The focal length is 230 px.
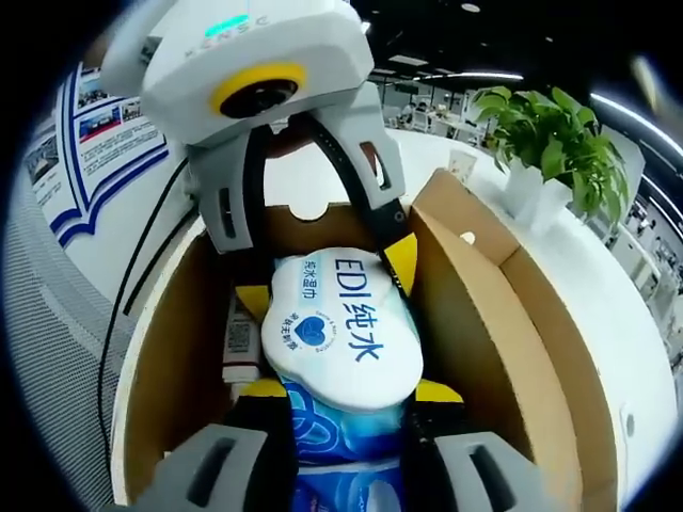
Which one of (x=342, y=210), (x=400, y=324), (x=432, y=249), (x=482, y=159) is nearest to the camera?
(x=400, y=324)

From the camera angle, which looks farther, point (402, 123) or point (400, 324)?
point (402, 123)

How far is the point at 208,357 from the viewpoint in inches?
4.78

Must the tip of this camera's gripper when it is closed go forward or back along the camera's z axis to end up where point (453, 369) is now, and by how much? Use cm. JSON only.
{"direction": "back", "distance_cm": 2.7}

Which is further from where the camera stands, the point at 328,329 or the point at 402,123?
the point at 402,123

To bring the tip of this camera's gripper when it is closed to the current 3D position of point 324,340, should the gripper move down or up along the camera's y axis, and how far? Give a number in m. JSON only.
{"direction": "up", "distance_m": 0.026}

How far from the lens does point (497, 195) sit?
475mm

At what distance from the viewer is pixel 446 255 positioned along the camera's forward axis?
0.118 meters

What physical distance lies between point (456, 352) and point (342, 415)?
0.064 m

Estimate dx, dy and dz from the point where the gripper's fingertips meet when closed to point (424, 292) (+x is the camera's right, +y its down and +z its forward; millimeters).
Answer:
(34, -43, 10)

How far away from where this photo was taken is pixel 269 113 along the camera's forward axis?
2.63 inches

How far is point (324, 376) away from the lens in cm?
8.2

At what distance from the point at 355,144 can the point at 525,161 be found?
15.64 inches

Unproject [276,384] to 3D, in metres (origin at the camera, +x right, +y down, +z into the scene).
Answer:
(-0.032, 0.047, 0.084)

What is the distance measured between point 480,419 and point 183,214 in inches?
91.05

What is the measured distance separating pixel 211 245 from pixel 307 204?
0.724ft

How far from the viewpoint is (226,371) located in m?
0.117

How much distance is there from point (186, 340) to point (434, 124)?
6.100m

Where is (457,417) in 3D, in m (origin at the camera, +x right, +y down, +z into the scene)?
(0.038, 0.052, 0.063)

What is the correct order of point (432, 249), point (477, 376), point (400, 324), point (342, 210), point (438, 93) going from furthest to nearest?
1. point (438, 93)
2. point (342, 210)
3. point (432, 249)
4. point (400, 324)
5. point (477, 376)

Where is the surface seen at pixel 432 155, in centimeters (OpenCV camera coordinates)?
(29.3, -43.6, 70.9)

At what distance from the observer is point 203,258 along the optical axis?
5.00 inches

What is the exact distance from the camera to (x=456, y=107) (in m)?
4.299

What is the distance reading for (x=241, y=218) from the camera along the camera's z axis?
0.333 feet

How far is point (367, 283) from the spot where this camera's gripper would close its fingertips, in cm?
5.0

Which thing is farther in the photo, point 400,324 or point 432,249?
point 432,249

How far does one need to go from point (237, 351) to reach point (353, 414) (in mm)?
91
